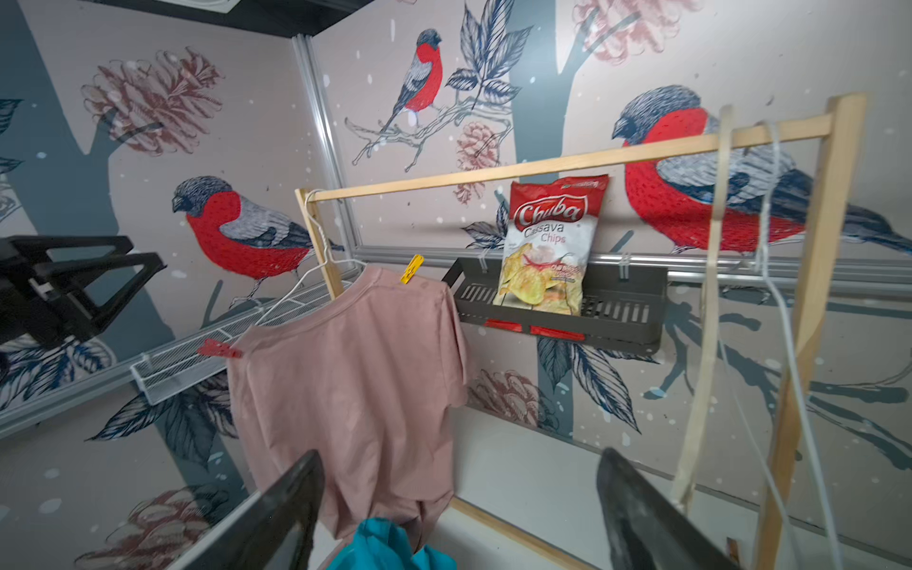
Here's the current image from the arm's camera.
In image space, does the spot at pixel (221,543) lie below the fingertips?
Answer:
Yes.
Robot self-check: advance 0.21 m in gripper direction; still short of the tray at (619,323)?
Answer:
Yes.
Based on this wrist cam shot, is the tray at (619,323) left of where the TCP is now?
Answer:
No.
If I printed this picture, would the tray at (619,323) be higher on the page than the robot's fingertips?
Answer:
Yes.
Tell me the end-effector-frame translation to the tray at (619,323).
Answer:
0.226 m right, 0.164 m down, 0.320 m forward.
